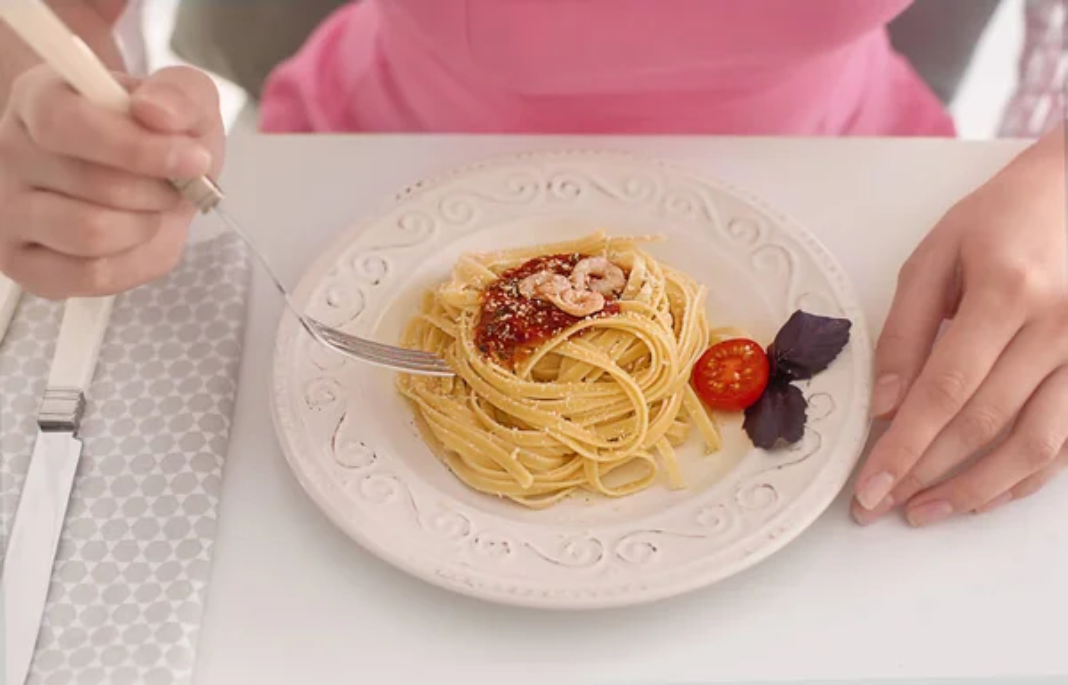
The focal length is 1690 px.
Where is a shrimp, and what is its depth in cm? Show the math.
Pixel: (561, 294)
Edges: (522, 280), (604, 306)
Size in pixels = sqrt((604 - 522)^2 + (306 - 280)^2) = 86 px
True size ≈ 3.9 cm
Depth = focal length * true size / size in pixels = 1690 * 3.9 / 86 = 76.6 cm
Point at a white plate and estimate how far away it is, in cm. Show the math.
Pixel: (577, 532)
Edges: (273, 399), (865, 383)
Size in pixels = sqrt((865 - 273)^2 + (399 - 383)^2) = 592 px
True size ≈ 26.1 cm
Depth = focal length * true size / size in pixels = 1690 * 26.1 / 592 = 74.5 cm
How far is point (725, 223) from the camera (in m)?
0.829
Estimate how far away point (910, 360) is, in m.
0.755
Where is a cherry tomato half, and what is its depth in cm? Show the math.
Pixel: (730, 374)
Edges: (700, 397), (762, 351)
Size in pixels = sqrt((762 - 700)^2 + (397 - 351)^2) = 77 px
True size ≈ 3.5 cm
Depth = focal length * true size / size in pixels = 1690 * 3.5 / 77 = 76.8 cm
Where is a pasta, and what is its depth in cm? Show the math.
Pixel: (563, 369)
Edges: (399, 386), (712, 340)
Size in pixels = sqrt((712 - 399)^2 + (386 - 340)^2) = 316 px
True size ≈ 14.3 cm
Depth = focal length * true size / size in pixels = 1690 * 14.3 / 316 = 76.5 cm
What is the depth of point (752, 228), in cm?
82.2
